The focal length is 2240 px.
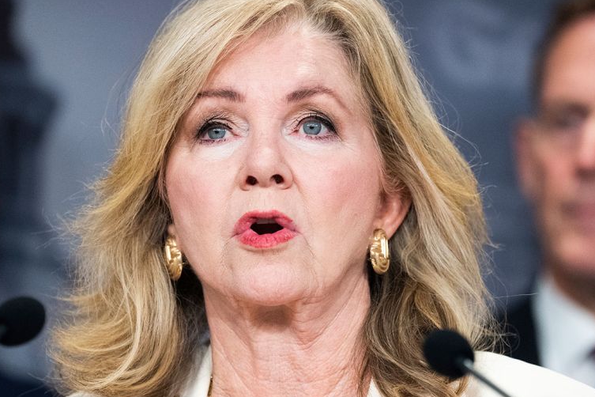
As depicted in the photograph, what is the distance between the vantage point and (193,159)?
5260mm

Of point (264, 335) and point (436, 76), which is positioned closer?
point (264, 335)

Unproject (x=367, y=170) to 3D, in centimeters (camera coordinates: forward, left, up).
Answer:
(520, -16, 7)

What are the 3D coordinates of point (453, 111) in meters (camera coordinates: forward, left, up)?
(8.31, -0.58, 0.32)

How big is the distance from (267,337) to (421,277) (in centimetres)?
45

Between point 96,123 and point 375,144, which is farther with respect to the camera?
point 96,123

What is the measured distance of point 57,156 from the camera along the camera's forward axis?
8565mm

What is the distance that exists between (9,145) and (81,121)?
292mm

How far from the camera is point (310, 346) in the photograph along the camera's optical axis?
17.1 ft

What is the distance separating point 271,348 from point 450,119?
311 centimetres

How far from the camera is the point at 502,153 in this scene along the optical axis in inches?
325

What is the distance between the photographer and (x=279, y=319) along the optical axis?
17.1ft

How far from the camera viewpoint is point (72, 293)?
640 cm

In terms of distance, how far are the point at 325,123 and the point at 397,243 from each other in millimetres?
517

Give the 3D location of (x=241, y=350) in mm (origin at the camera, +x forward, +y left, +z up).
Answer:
(5311, 133, -361)

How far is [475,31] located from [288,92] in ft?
11.3

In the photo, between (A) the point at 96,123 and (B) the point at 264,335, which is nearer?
(B) the point at 264,335

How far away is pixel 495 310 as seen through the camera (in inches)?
277

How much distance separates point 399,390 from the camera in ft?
16.7

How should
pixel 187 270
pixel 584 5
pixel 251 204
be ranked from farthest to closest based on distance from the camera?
pixel 584 5 > pixel 187 270 > pixel 251 204

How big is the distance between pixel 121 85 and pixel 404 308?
3275 millimetres

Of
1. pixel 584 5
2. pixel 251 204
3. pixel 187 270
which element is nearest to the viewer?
pixel 251 204

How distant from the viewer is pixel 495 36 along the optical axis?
8.45 meters
